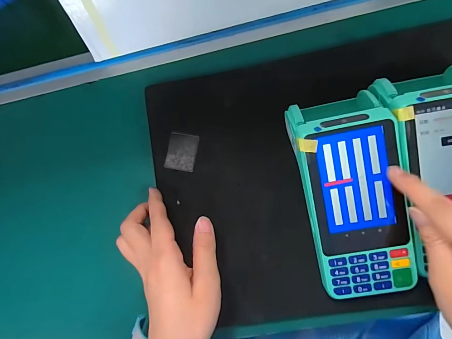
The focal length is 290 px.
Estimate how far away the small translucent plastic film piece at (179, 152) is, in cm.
30.2
